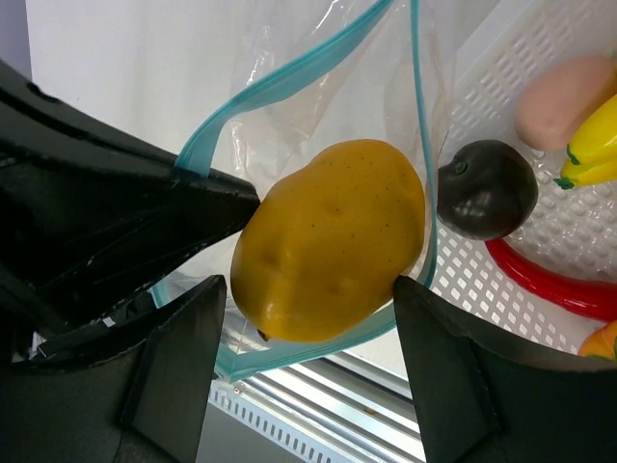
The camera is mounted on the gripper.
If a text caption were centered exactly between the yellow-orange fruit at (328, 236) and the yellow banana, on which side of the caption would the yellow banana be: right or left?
right
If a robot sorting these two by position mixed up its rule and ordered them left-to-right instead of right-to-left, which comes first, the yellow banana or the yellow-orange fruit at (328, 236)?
the yellow-orange fruit
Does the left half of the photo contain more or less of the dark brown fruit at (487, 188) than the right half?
less
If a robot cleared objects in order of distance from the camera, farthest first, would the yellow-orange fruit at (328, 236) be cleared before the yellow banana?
no
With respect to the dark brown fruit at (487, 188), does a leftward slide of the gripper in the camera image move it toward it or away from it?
away from it
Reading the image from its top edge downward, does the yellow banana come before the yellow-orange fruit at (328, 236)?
yes
